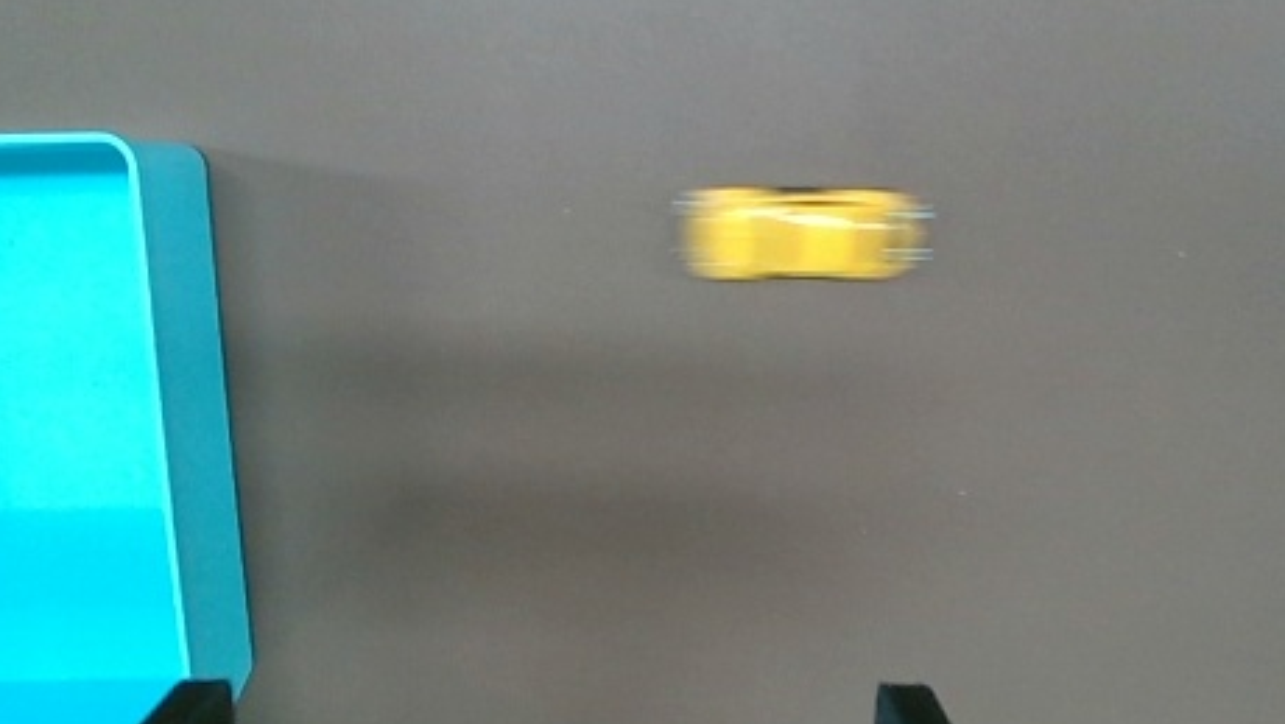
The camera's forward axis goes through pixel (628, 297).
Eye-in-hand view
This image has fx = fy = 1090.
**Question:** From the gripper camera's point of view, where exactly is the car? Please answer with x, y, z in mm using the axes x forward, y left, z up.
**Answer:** [561, -93, 30]

